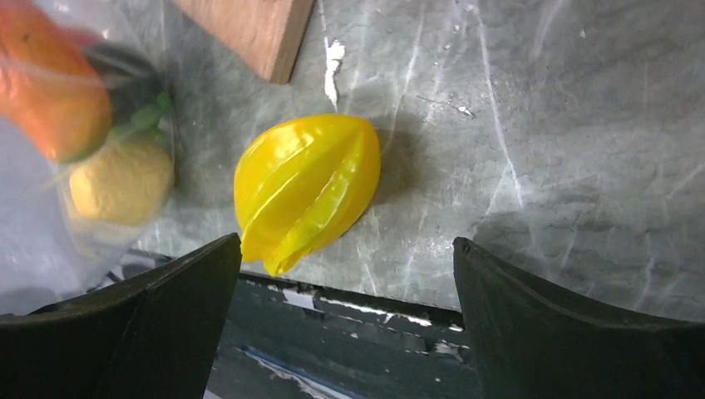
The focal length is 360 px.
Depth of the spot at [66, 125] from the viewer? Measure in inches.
About 7.7 in from the camera.
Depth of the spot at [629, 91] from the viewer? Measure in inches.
About 4.4 in from the camera.
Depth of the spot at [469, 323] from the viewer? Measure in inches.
About 5.0 in from the camera.
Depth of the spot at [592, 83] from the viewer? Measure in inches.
About 4.6 in from the camera.
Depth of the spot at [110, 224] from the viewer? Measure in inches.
About 10.5 in from the camera.
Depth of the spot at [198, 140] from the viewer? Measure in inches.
About 11.2 in from the camera.
